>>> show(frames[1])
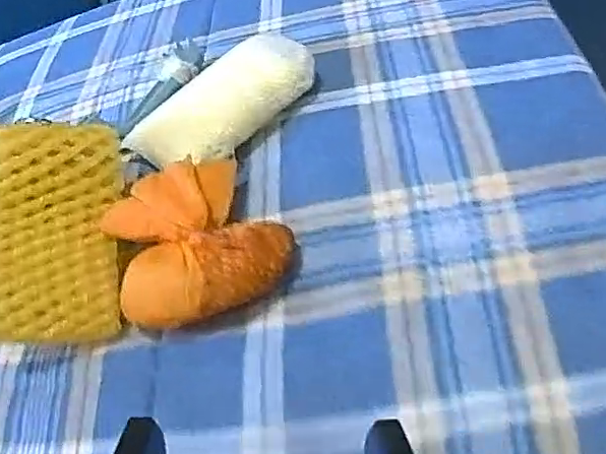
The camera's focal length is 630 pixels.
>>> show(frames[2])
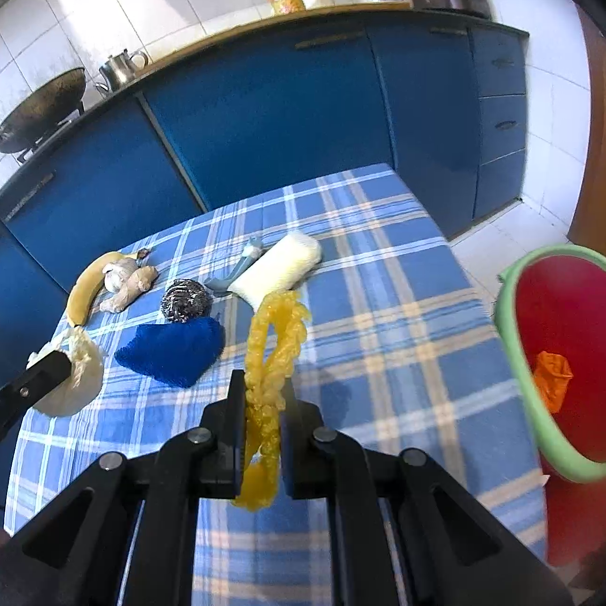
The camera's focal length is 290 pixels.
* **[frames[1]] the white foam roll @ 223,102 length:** 8.5 cm
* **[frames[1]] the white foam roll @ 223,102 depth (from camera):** 25.6 cm
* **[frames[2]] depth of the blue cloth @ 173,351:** 22.1 cm
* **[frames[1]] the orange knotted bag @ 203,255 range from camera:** 20.5 cm
